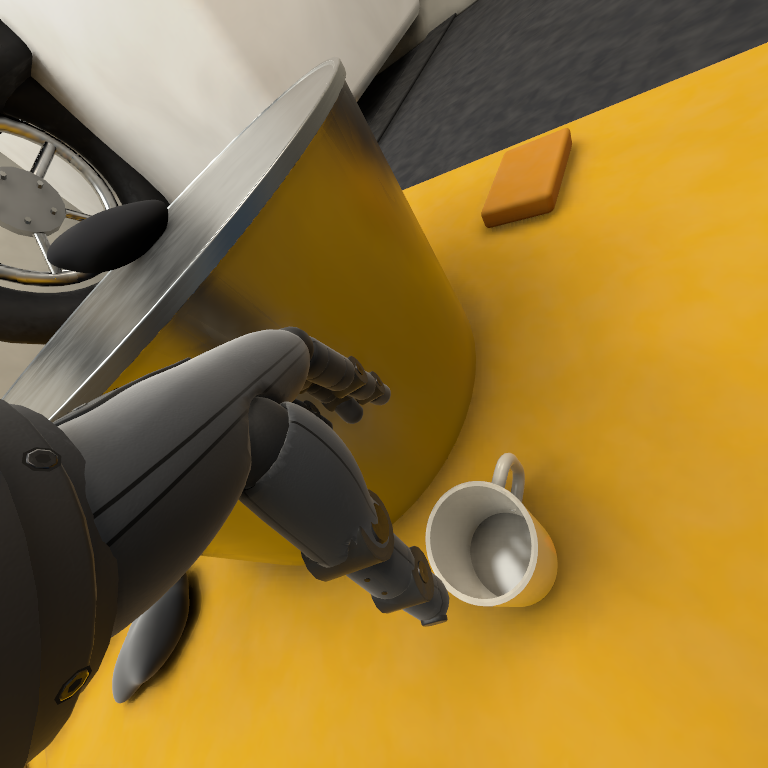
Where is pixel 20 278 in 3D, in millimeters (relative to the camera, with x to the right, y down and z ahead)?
(-1603, -465, 1436)

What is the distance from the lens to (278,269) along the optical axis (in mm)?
191

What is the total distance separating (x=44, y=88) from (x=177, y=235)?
2076 millimetres

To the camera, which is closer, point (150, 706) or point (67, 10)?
point (150, 706)

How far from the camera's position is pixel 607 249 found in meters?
0.412

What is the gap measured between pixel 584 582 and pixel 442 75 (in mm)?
1755

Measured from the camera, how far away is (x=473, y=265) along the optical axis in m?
0.538

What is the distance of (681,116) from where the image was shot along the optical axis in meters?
0.456

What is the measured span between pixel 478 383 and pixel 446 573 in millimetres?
233

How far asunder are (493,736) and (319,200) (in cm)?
40.7

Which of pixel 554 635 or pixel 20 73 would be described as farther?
pixel 20 73

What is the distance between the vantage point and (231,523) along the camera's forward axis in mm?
268

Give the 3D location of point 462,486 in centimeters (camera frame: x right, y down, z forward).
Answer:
(6.4, 8.4, 26.6)

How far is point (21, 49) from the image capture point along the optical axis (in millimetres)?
1240

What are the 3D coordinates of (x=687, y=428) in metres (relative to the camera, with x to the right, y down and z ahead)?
(0.259, 0.038, 0.278)

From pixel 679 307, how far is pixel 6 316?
216.6cm

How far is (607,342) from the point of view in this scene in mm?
352

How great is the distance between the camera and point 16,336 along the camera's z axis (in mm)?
1423

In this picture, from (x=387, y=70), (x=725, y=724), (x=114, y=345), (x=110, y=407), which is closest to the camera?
(x=110, y=407)

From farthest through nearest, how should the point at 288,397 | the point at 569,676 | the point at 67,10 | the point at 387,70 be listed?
the point at 387,70
the point at 67,10
the point at 569,676
the point at 288,397

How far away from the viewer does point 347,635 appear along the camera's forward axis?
0.346m

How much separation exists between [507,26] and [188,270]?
1.703 m

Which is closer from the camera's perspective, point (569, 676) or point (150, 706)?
point (569, 676)
